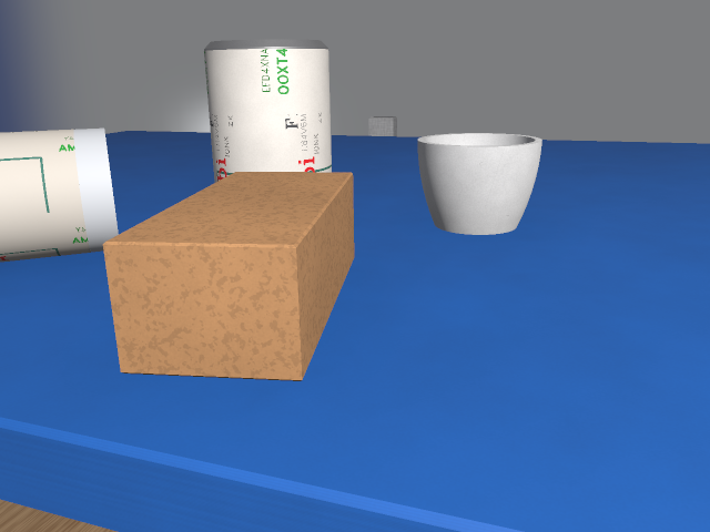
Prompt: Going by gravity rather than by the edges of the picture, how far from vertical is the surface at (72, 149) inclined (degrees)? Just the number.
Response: 51

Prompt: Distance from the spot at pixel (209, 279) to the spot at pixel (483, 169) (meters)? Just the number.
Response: 0.201

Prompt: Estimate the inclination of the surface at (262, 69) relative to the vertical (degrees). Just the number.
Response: 0

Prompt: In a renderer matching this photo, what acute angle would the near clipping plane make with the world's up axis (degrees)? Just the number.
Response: 18

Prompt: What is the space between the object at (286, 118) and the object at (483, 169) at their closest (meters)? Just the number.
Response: 0.054

